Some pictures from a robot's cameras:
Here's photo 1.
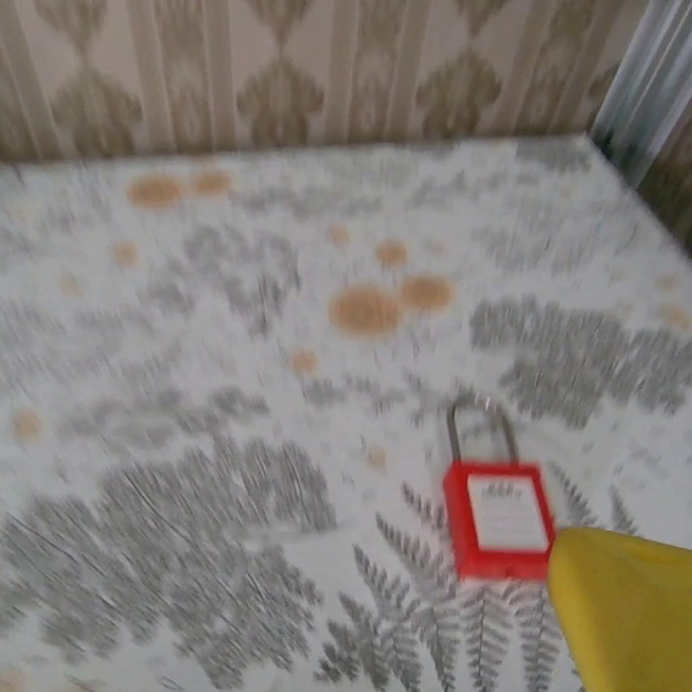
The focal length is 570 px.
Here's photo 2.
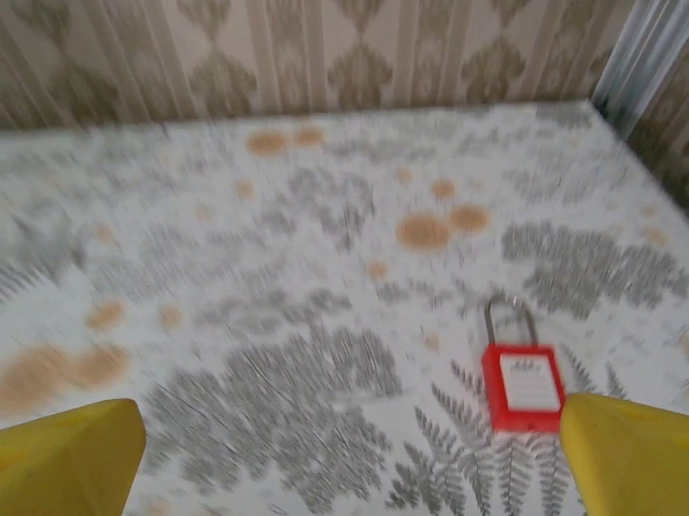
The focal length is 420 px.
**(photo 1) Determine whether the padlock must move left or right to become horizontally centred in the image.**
left

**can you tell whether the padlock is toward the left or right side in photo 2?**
right

